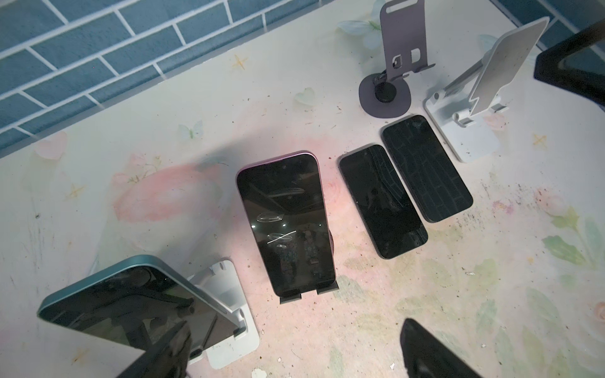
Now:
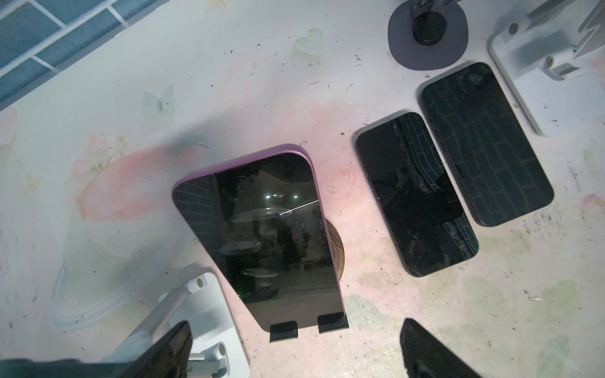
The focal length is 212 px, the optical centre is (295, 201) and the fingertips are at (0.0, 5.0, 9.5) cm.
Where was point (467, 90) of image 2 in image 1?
[412, 131]
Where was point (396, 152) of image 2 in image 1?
[367, 172]
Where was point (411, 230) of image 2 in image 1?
[381, 224]
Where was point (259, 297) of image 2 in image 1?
[275, 269]
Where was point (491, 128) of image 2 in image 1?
[429, 157]
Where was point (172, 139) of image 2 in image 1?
[199, 158]
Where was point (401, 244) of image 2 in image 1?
[374, 235]
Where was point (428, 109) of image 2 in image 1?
[387, 143]
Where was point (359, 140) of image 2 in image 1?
[341, 162]
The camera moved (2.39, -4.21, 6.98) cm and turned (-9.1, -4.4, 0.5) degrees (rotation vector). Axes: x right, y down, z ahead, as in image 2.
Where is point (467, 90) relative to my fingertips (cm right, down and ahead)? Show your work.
Match in image 1: (412, 131)
Lens distortion: small
Without the rotation = (412, 131) rotated by (9.1, 4.4, -0.5) degrees = (443, 85)
Shift in x = 443 - 467 = -24 px
Pixels from centre = 443 - 295 = 148 px
Depth = (focal length * move right - pixels from centre * move ahead) / shift = (212 * 2.39 - 148 * 6.98) / (-24) = (506.68 - 1033.04) / (-24) = -526.36 / (-24) = 21.9 cm
Right of the camera ≈ 17.8 cm
Down from the camera ≈ -10.8 cm
Offset = (right, down, depth) - fingertips = (17.8, -10.8, 21.9) - (0.0, 5.0, 9.5) = (17.8, -15.8, 12.4) cm
Would closing now pinch that exact spot? no
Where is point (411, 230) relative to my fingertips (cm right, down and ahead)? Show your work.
Match in image 1: (381, 224)
Lens distortion: small
Without the rotation = (381, 224) rotated by (9.1, 4.4, -0.5) degrees = (400, 190)
Shift in y = 190 - 230 = -40 px
Pixels from centre = 190 - 201 = -11 px
Depth = (focal length * move down - pixels from centre * move ahead) / shift = (212 * (-4.21) - (-11) * 6.98) / (-40) = (-892.52 - (-76.78)) / (-40) = -815.74 / (-40) = 20.4 cm
Right of the camera ≈ 11.1 cm
Down from the camera ≈ 2.5 cm
Offset = (right, down, depth) - fingertips = (11.1, 2.5, 20.4) - (0.0, 5.0, 9.5) = (11.1, -2.5, 10.9) cm
Would closing now pinch that exact spot? no
